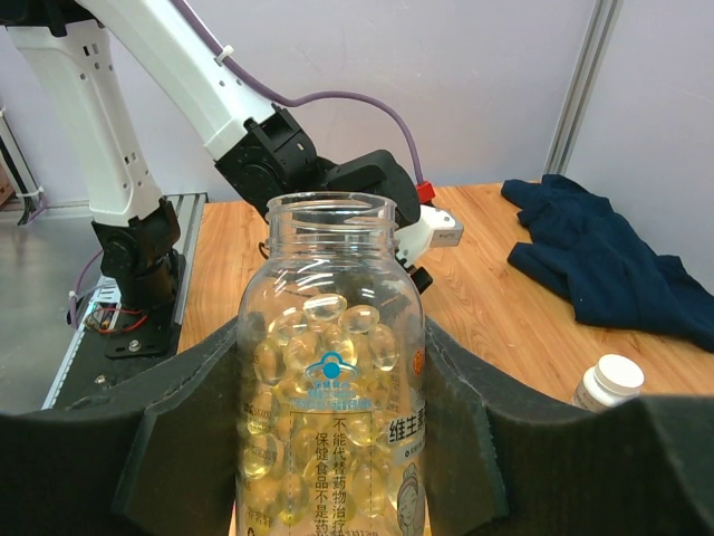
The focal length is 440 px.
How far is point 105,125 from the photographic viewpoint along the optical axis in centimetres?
41.7

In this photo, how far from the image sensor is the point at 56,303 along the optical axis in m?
0.579

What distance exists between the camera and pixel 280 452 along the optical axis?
0.313ft

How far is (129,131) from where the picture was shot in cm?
44.8

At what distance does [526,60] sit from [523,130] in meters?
0.134

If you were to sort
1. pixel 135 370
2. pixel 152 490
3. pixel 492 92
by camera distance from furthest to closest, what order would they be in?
1. pixel 492 92
2. pixel 135 370
3. pixel 152 490

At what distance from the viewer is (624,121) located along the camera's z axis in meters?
0.744

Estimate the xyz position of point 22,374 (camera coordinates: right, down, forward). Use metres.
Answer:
(-0.374, 0.123, 0.485)

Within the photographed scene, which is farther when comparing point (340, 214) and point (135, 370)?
point (135, 370)

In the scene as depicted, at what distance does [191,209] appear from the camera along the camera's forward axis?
2.595 ft

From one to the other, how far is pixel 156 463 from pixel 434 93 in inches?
32.60

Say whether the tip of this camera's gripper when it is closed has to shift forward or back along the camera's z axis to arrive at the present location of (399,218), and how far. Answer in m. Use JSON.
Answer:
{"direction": "forward", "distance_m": 0.217}

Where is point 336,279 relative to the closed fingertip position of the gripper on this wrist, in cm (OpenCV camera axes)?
(0.2, -1.6, -4.7)

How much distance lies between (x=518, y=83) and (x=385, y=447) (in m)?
0.868

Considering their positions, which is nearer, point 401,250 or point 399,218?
point 399,218

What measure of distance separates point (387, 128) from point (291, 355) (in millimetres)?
782

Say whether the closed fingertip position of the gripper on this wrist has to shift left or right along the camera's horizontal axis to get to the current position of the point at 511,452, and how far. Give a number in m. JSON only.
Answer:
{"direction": "right", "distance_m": 0.026}

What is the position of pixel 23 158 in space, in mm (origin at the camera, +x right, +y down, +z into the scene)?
(-565, -184, 735)

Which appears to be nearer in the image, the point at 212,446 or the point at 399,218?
the point at 212,446

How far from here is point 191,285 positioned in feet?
2.051

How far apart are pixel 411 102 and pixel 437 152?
0.120m

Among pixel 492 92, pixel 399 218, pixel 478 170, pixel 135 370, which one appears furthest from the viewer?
pixel 478 170

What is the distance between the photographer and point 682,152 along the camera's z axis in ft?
2.106

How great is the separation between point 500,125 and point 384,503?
2.885 feet

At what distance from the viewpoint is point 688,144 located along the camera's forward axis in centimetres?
63.1

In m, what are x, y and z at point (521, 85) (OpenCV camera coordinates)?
(0.318, -0.341, 0.818)

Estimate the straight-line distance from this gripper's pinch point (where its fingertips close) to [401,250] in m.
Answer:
0.316
